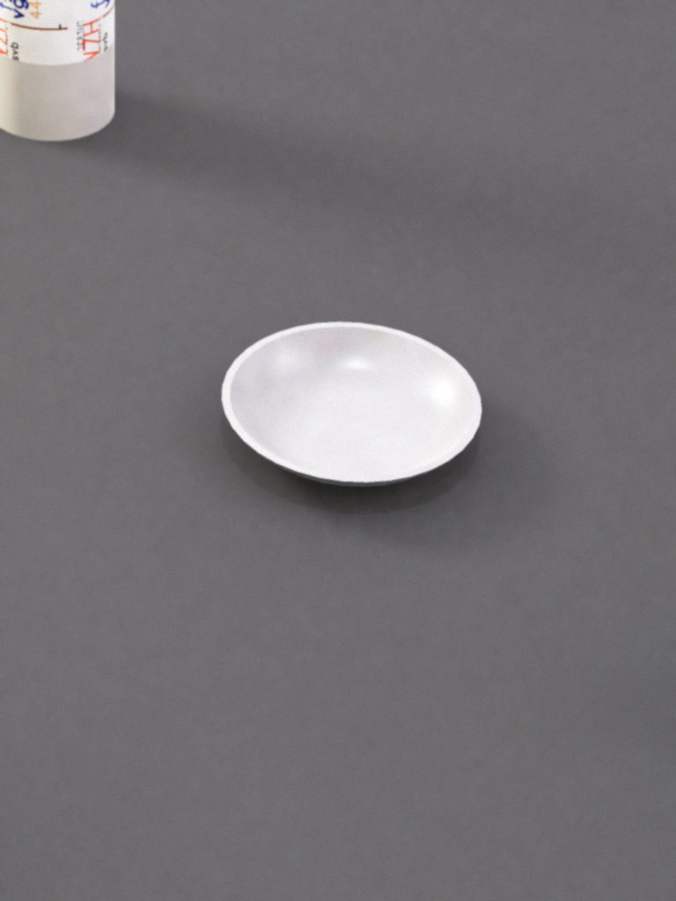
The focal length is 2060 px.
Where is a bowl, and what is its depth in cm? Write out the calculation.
Pixel: (351, 403)
Edges: (222, 396), (481, 411)
Size in pixels = √((481 − 222)² + (411 − 396)²) = 259 px
Physical size ≈ 10.0 cm
Distance = focal length × physical size ÷ size in pixels = 2060 × 10.0 ÷ 259 = 79.5 cm
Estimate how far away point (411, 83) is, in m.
1.03
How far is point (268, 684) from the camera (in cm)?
70.1
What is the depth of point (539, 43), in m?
1.07
